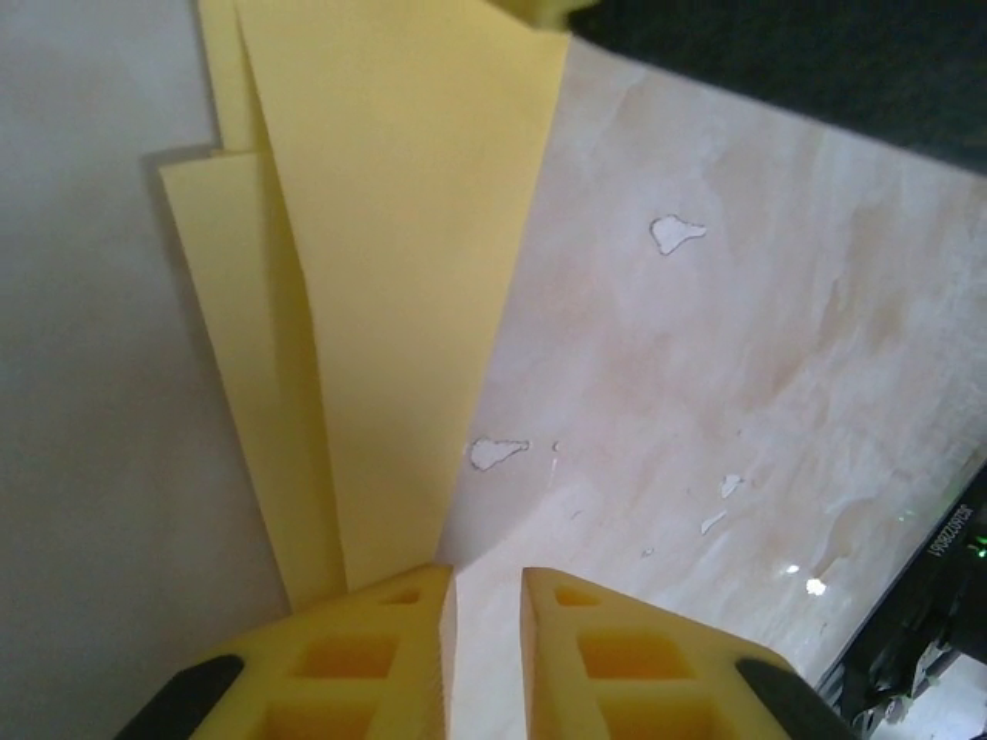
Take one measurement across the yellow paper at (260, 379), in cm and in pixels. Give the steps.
True size ≈ 1.0 cm
Endpoints: (225, 390), (315, 364)
Size in the image = √((315 - 225)² + (390 - 364)²) = 94 px
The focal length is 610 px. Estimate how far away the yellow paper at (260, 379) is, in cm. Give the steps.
Distance = focal length · true size / size in the image = 610 · 1.0 / 94 = 6.5 cm
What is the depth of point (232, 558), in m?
0.07
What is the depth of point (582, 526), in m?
0.12
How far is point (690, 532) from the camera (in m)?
0.15
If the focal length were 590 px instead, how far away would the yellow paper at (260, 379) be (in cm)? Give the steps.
Distance = focal length · true size / size in the image = 590 · 1.0 / 94 = 6.3 cm
